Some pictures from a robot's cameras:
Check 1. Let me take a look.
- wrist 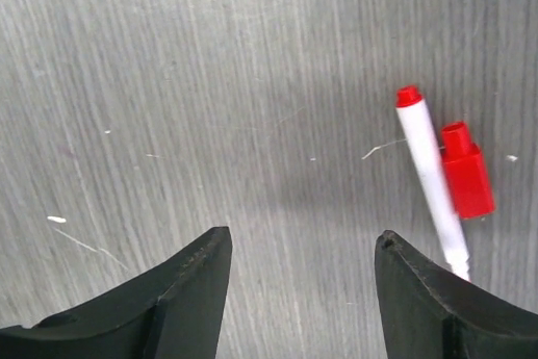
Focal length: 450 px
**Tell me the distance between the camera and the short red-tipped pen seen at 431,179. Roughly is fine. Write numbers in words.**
Sixteen centimetres.

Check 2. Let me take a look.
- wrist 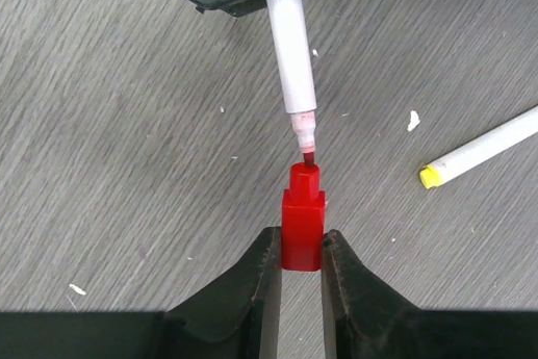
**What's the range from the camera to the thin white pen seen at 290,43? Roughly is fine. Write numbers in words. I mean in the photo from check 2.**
Twelve centimetres.

